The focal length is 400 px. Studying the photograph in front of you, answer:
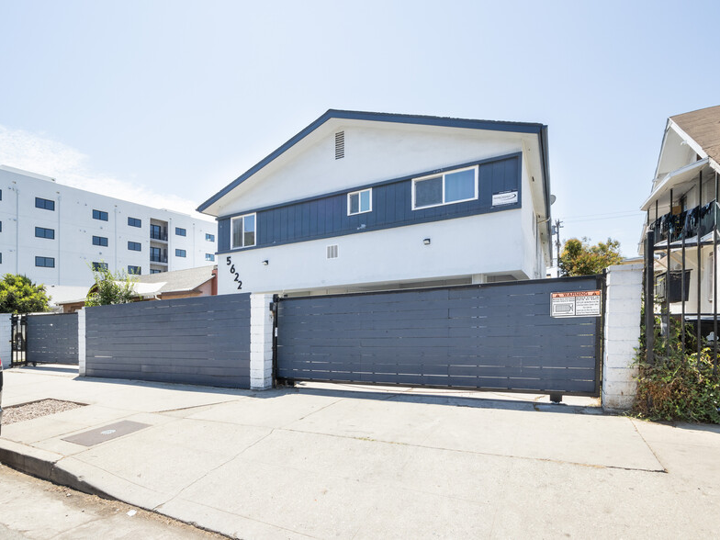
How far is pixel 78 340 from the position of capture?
38.6 ft

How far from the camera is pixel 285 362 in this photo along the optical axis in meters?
8.07

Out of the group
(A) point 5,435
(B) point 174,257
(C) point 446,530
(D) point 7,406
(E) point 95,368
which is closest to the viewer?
(C) point 446,530

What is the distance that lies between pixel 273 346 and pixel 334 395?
1.74 metres

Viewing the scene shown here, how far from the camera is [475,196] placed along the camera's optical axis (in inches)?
458

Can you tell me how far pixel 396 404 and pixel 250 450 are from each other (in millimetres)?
2615

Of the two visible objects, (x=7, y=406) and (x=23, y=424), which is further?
(x=7, y=406)

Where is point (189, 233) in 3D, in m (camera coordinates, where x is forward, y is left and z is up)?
(55.27, 24.11, 5.12)

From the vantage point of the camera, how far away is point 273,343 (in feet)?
26.7

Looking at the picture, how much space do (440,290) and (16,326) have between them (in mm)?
15430

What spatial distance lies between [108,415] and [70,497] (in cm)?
275

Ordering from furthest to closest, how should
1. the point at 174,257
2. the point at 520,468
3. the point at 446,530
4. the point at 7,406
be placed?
the point at 174,257 → the point at 7,406 → the point at 520,468 → the point at 446,530

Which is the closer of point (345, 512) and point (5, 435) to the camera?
point (345, 512)

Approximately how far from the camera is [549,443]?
14.7ft

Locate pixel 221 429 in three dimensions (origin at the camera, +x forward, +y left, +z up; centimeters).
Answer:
(546, 193, -221)

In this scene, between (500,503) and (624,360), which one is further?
(624,360)

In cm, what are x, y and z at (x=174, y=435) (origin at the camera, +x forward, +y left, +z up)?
(527, 251, -223)

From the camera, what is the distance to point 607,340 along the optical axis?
18.6ft

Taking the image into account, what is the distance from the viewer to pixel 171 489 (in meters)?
3.82

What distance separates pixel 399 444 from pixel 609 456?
209 cm

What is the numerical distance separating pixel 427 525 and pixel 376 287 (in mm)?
11115

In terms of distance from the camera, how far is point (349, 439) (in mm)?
4835

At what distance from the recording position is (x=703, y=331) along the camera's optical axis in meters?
8.27
